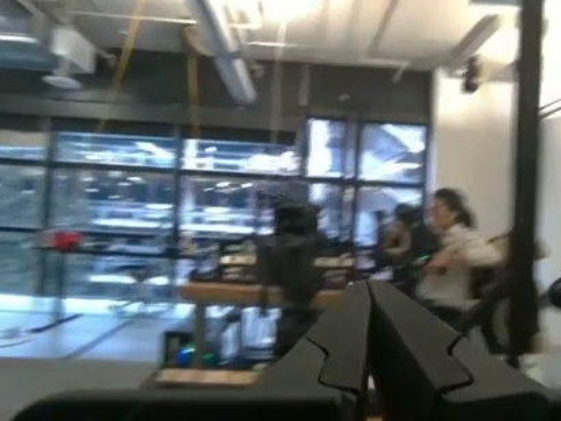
Q1. Can you tell how much farther the camera is from the spot at pixel (223, 331) than from the spot at pixel (492, 327)? Use m.
A1. about 2.10 metres

Q2. The spot at pixel (106, 153) or the spot at pixel (526, 361): which one is nearer the camera?
A2. the spot at pixel (526, 361)

Q3. From the camera, how far is the spot at pixel (145, 327)? Use m.
A3. about 4.22 metres

Q4. Estimate the distance from the camera to the spot at pixel (93, 74). Use m.
A4. about 4.50 metres

Q5. Find the distance between the spot at pixel (38, 3) and the camera. Use m.
A5. about 3.74 metres

Q6. distance the spot at pixel (223, 331) and the spot at pixel (526, 361)
Use m.
A6. about 2.36 metres

